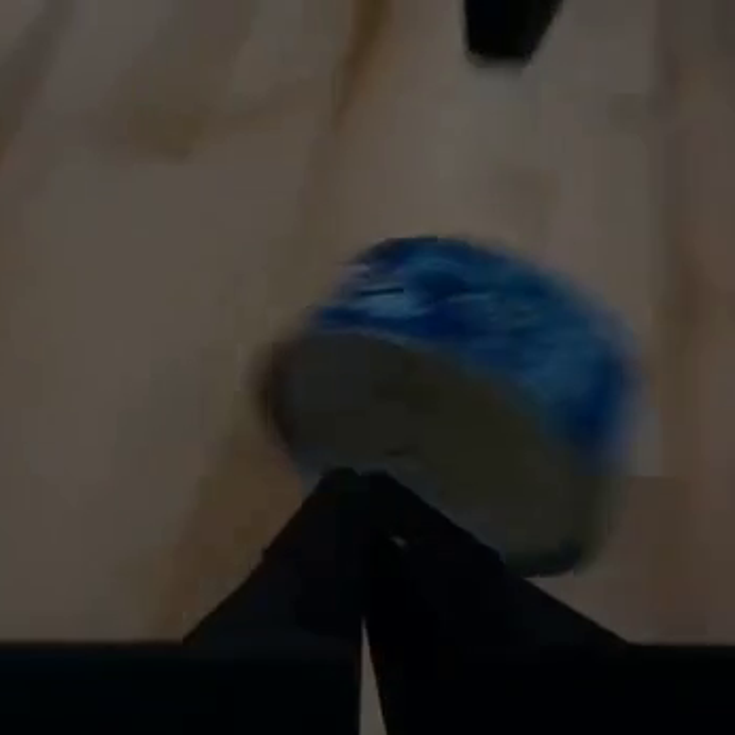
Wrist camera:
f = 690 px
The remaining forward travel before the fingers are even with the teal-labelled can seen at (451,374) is 0.8 inches.
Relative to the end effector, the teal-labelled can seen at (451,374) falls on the right.
